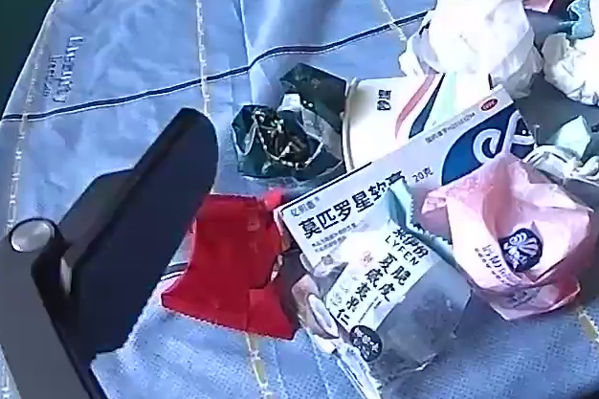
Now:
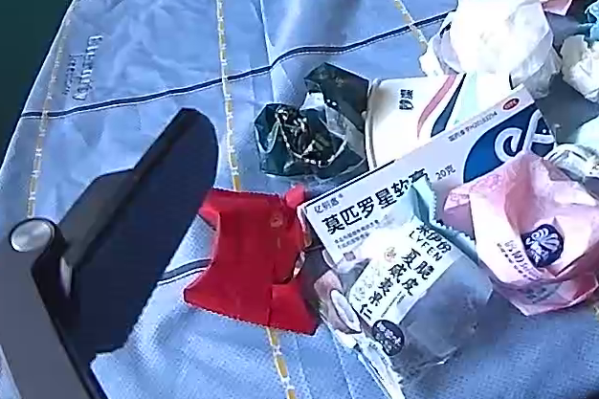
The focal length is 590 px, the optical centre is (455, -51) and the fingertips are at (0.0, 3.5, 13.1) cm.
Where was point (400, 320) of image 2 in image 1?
[377, 325]
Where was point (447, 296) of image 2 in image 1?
[425, 301]
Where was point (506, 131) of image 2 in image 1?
[485, 132]
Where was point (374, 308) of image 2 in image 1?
[351, 313]
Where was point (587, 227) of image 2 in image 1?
[566, 230]
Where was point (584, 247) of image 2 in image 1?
[563, 251]
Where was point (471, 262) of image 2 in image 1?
[448, 267]
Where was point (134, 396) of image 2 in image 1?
out of view
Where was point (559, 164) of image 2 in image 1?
[538, 166]
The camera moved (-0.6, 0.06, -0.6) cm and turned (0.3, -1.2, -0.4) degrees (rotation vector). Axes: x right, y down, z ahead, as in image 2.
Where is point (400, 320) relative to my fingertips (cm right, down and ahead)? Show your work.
Same point in image 1: (377, 325)
Lens distortion: too large to triangulate
Depth by eye ≈ 21.8 cm
Right of the camera ≈ -2.4 cm
Down from the camera ≈ 16.0 cm
Offset = (right, down, depth) - fingertips = (-2.4, 16.0, 21.8) - (0.0, 3.5, 13.1) = (-2.4, 12.5, 8.7) cm
Would the fingertips close on that exact spot? no
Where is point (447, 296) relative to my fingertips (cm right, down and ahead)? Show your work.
Same point in image 1: (425, 301)
Lens distortion: too large to triangulate
Depth by eye ≈ 22.2 cm
Right of the camera ≈ -0.3 cm
Down from the camera ≈ 14.9 cm
Offset = (right, down, depth) - fingertips = (-0.3, 14.9, 22.2) - (0.0, 3.5, 13.1) = (-0.3, 11.4, 9.1) cm
Would the fingertips close on that exact spot? no
